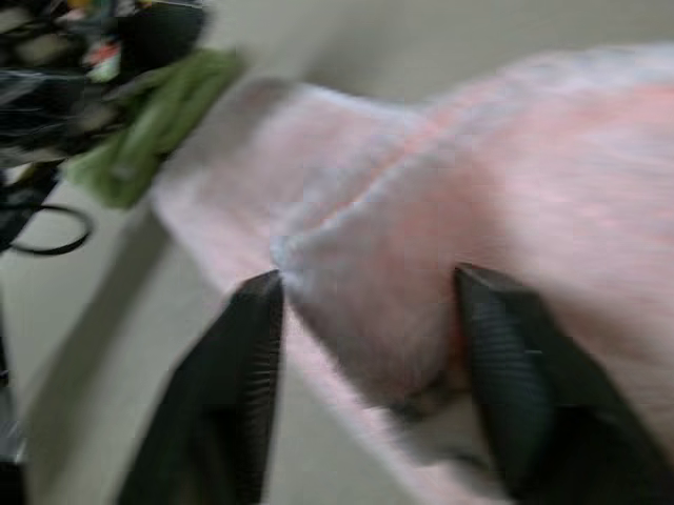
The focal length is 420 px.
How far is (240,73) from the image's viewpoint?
32.9 centimetres

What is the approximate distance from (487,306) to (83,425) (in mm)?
236

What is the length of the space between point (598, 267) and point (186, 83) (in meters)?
0.324

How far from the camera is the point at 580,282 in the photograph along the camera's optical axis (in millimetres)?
91

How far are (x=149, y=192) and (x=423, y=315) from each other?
298mm

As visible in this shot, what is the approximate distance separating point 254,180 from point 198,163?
6.5cm

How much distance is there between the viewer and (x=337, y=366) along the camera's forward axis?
0.093 metres

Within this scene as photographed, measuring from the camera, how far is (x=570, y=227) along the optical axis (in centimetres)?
9.6

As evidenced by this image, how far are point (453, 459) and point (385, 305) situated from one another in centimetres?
3.4

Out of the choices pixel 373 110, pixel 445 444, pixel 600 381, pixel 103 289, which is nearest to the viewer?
pixel 600 381

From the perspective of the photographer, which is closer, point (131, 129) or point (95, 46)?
point (95, 46)

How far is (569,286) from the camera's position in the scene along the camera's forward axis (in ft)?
0.301

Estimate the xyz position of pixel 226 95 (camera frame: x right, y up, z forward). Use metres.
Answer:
(-0.086, 0.122, 0.327)

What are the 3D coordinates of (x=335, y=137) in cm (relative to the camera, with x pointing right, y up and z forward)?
(0.0, 5.4, 19.9)

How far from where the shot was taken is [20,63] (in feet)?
0.618

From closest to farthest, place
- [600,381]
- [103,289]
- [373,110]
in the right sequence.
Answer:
[600,381]
[373,110]
[103,289]

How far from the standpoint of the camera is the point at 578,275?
0.302 feet

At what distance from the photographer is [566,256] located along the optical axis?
95 mm

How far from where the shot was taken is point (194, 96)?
1.103ft

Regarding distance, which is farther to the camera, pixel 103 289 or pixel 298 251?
pixel 103 289

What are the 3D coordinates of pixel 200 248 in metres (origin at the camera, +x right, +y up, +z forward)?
(-0.073, 0.001, 0.224)

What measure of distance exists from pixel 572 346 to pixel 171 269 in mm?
224
